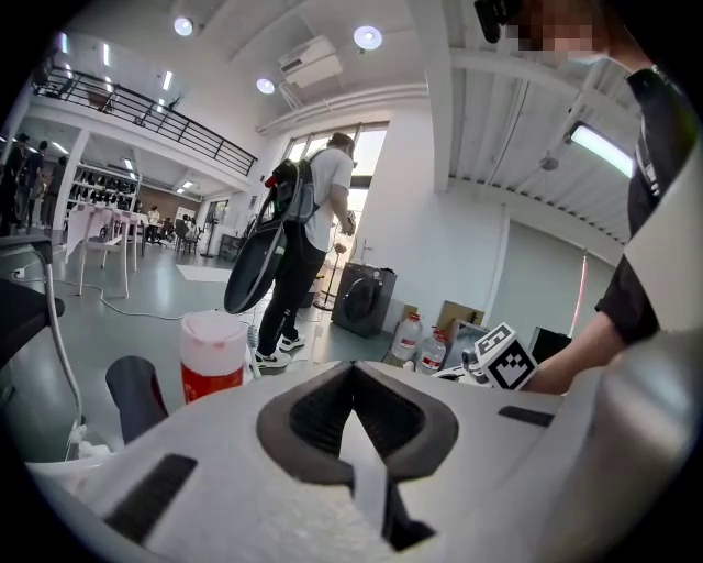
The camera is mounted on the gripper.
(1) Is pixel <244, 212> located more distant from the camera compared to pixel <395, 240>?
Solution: yes
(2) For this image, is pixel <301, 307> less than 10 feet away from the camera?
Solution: yes
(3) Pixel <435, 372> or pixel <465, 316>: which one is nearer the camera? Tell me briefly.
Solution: Of pixel <435, 372> and pixel <465, 316>, nearest the camera position is pixel <435, 372>.
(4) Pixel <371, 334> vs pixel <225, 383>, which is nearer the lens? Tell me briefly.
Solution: Of the two, pixel <371, 334> and pixel <225, 383>, the one nearest the camera is pixel <225, 383>.
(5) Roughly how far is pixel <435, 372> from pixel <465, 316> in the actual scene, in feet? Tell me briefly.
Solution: The vector from pixel <435, 372> to pixel <465, 316> has a length of 3.3 feet.
